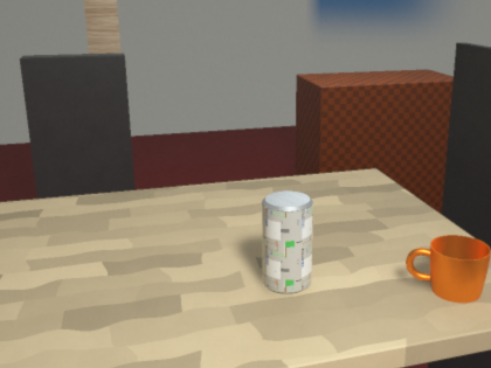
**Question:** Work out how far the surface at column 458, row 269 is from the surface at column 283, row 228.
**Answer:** About 8.8 inches

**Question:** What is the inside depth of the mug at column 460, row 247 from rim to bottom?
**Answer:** About 2.3 inches

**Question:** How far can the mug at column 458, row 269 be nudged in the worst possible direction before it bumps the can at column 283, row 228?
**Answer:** About 4.9 inches

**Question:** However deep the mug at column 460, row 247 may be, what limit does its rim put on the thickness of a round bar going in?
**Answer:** About 2.9 inches

